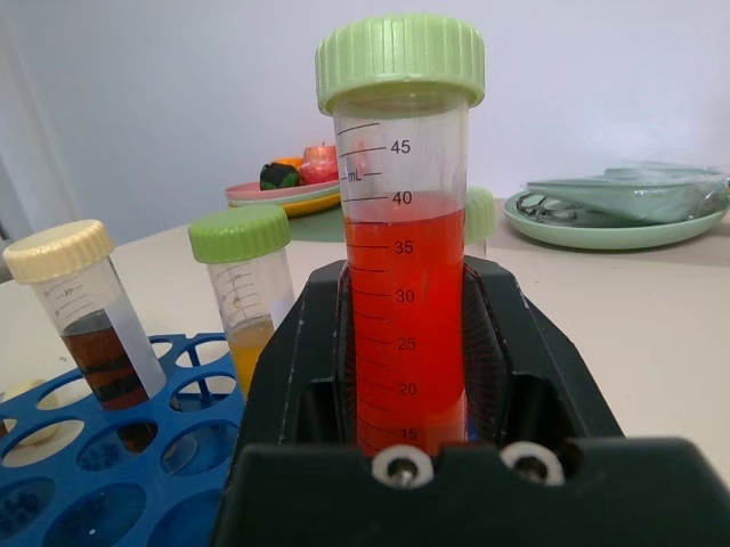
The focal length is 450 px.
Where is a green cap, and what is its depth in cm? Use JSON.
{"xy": [422, 48], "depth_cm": 7.1}
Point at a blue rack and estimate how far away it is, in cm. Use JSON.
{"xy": [95, 495], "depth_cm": 13.3}
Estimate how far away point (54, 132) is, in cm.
117.4
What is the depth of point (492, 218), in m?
0.136
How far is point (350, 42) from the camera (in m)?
0.072
